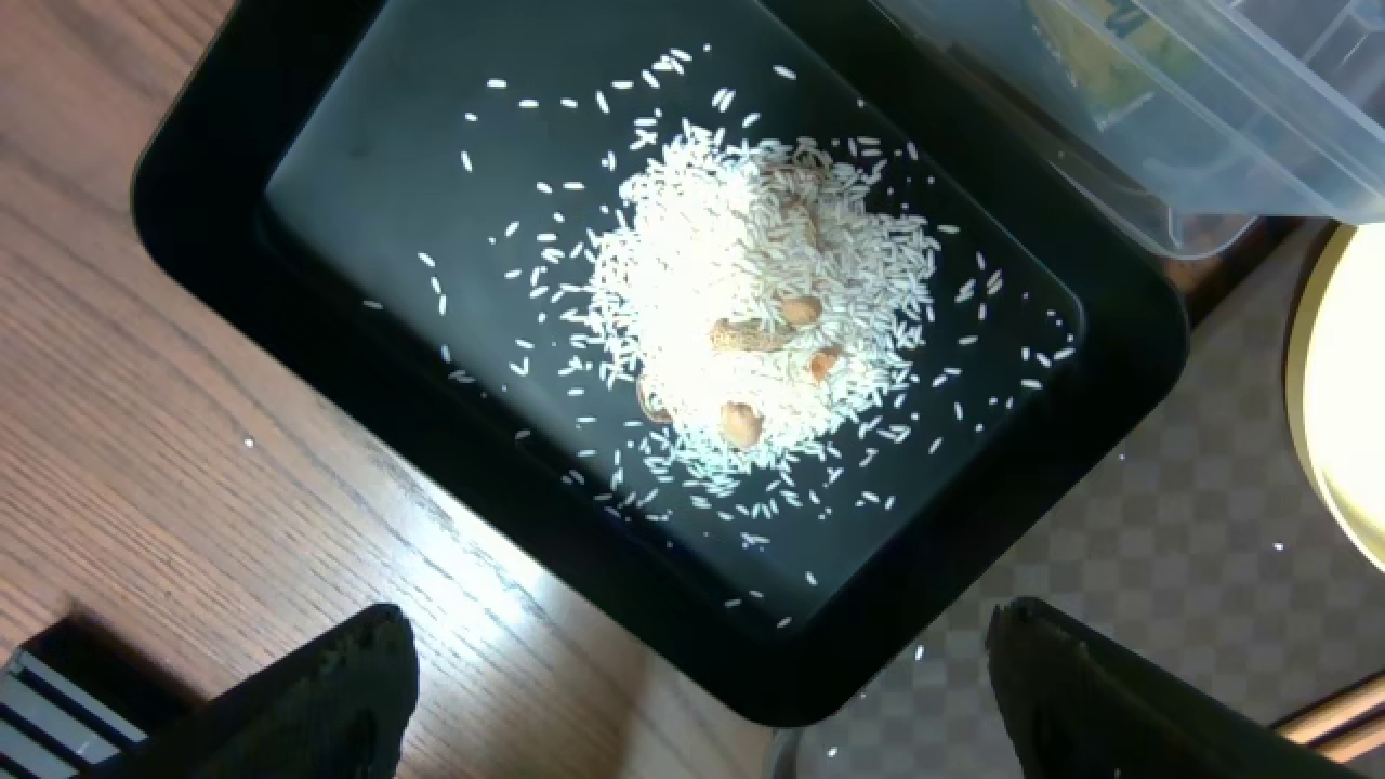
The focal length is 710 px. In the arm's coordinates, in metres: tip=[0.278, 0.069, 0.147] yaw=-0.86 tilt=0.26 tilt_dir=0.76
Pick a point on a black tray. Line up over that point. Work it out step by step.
Black tray: pixel (306, 185)
Spot straight below the gripper: (700, 401)
Offset right in the picture ≈ -0.135 m
Offset up in the picture ≈ 0.071 m
Picture right, in the arm's axes = (cos(yaw), sin(yaw)) = (cos(-0.86), sin(-0.86)) = (0.652, -0.758)
Picture up, in the arm's axes = (-sin(yaw), cos(yaw)) = (0.758, 0.652)
Move = offset right × picture right + offset up × picture up = -0.135 × (0.652, -0.758) + 0.071 × (0.758, 0.652) = (-0.034, 0.149) m
New position = tip + move = (0.278, 0.069) + (-0.034, 0.149) = (0.244, 0.218) m
Distance to move = √((-0.034)² + 0.149²) = 0.153 m
Lined up to begin with (within 0.02 m)? 0.153 ≥ 0.02, so no
